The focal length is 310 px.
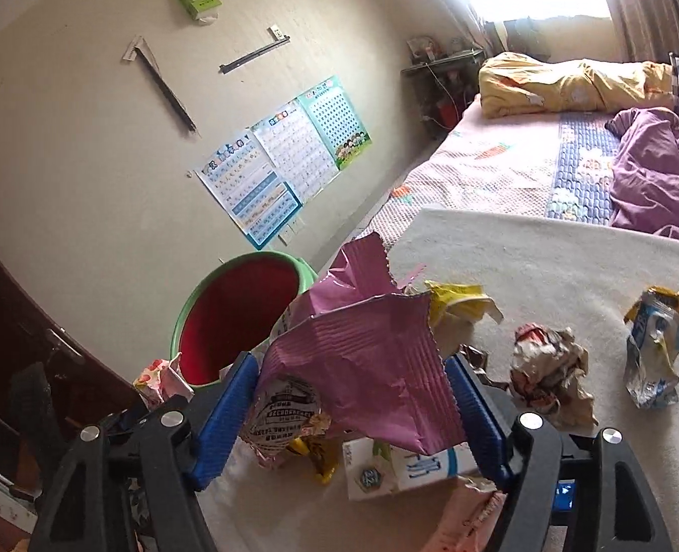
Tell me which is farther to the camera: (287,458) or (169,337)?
(169,337)

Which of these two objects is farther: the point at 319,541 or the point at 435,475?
the point at 319,541

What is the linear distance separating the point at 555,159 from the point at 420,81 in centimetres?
197.3

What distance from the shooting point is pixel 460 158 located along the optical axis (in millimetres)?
1179

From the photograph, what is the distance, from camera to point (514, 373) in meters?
0.21

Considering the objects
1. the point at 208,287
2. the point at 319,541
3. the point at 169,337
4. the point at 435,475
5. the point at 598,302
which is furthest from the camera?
the point at 169,337

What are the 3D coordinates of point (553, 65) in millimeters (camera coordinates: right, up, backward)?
(1202, 1207, -1127)

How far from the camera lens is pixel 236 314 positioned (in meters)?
0.52

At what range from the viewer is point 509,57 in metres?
1.25

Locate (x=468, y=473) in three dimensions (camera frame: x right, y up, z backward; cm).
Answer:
(8.8, -13.7, -16.8)

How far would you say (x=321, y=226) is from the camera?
196.6 cm

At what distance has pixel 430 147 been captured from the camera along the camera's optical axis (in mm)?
2510

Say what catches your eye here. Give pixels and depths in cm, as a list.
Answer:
- milk carton [410, 469]: 18.8 cm
- crumpled wrapper [551, 373]: 18.8 cm
- bin [234, 323]: 52.1 cm
- pink foil wrapper [370, 358]: 10.2 cm
- yellow quilt [567, 81]: 97.9 cm

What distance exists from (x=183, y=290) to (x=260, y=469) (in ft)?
4.45

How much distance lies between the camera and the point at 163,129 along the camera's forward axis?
1.20 metres

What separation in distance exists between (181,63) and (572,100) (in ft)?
6.41

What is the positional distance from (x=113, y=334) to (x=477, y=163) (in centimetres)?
181.6

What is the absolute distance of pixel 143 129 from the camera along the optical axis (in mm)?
1131
